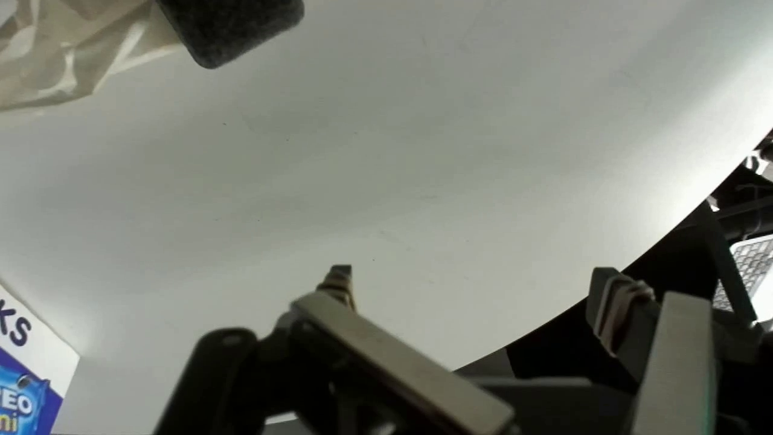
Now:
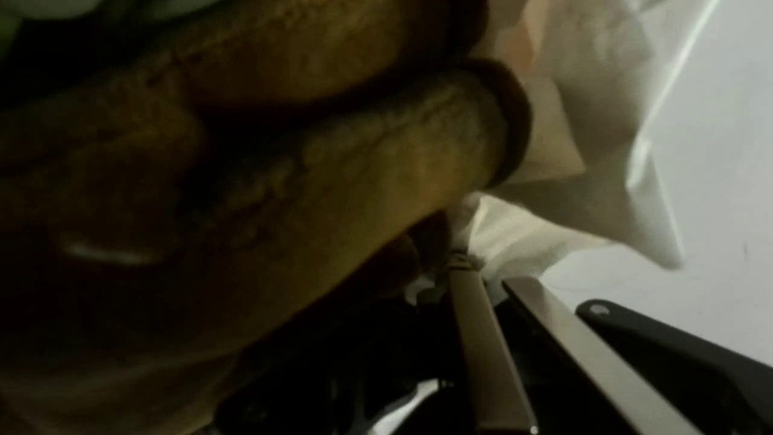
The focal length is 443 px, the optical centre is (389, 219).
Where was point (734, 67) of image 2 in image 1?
out of view
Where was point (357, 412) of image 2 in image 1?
on the gripper
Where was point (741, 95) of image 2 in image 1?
out of view
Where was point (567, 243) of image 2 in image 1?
out of view
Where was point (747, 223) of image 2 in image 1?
out of view
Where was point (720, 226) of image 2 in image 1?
out of view
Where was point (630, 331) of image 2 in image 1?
on the gripper
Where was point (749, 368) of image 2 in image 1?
on the gripper
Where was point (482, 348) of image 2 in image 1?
on the gripper
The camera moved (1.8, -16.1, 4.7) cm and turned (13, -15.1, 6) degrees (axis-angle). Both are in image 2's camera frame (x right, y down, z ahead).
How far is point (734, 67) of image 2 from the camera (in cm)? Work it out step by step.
In image 1: out of view, so can't triangulate
Estimated depth: about 13.4 cm
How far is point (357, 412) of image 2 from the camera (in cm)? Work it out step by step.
In image 1: it moves with the camera, so can't triangulate
Estimated depth: about 10.5 cm
